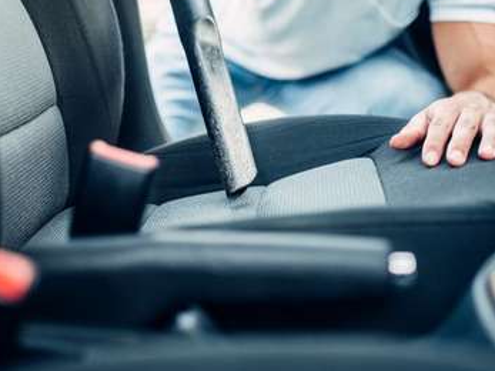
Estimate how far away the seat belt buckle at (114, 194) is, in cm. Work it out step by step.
Opposite edges: (103, 141), (78, 236)
Physical span ≈ 6.3 cm
Span in pixels = sqrt((103 - 78)^2 + (236 - 141)^2) = 98 px
Focal length ≈ 930 px
Depth = focal length * physical span / span in pixels = 930 * 6.3 / 98 = 59.8 cm
